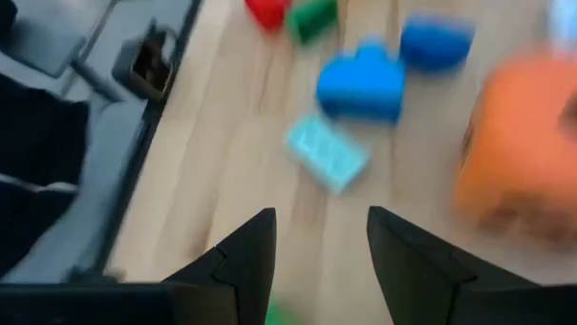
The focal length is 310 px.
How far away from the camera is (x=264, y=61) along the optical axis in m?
0.312

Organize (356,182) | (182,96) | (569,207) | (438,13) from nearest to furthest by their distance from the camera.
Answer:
(569,207) → (356,182) → (438,13) → (182,96)

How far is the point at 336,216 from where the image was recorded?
22.4 centimetres

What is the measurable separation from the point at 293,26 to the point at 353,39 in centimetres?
5.8

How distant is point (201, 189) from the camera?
26.8cm

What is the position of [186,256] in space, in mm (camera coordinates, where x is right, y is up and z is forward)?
(-81, -75, 245)

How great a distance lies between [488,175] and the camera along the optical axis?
0.461ft

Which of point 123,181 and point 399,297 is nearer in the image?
point 399,297

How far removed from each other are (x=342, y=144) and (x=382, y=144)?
0.032 metres

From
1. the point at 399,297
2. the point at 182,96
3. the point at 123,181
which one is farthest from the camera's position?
the point at 182,96

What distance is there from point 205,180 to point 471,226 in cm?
20.6

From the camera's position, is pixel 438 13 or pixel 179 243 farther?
pixel 438 13

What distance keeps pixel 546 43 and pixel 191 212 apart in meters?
0.311

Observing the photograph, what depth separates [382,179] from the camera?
0.740 ft

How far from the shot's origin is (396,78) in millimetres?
221

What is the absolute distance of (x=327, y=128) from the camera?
0.242 metres

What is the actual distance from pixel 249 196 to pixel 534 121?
0.619ft

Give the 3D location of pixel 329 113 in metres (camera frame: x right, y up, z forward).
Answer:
(0.034, 0.041, 0.258)

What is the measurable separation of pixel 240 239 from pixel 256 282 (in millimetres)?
11

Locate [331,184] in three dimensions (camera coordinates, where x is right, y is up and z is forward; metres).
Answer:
(0.031, -0.016, 0.223)

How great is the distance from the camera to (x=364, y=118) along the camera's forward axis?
0.248m

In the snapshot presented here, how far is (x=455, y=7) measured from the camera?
0.273 m
